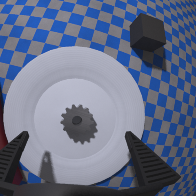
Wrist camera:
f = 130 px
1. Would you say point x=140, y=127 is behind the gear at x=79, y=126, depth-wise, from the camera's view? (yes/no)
yes
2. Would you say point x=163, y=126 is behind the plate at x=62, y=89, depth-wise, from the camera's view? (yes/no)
yes
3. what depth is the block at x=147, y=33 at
16.4 centimeters.
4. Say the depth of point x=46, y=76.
Approximately 16.5 centimeters.
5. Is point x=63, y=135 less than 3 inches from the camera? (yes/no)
no
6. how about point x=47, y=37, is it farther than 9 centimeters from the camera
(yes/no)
yes
